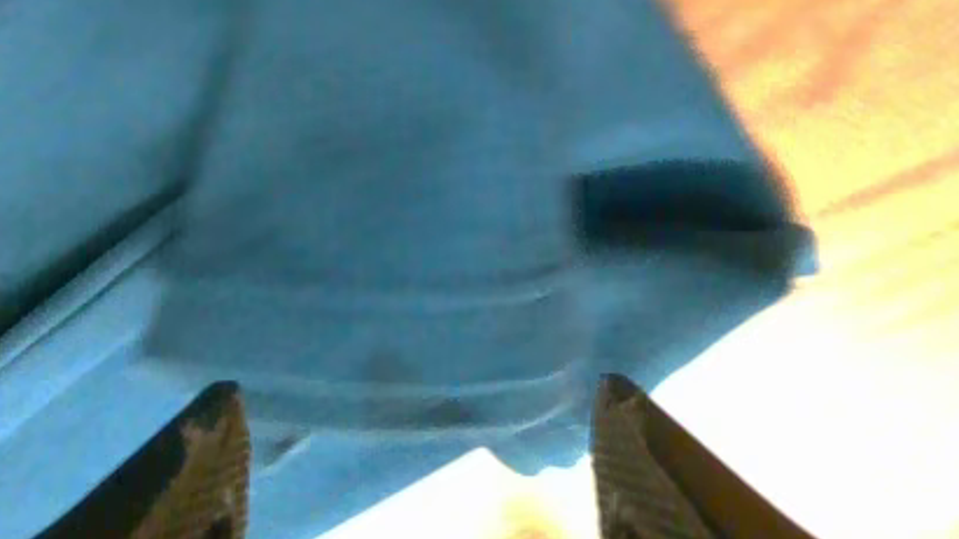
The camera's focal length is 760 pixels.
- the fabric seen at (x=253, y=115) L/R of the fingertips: Left
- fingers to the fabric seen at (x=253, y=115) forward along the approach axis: 4.1 inches
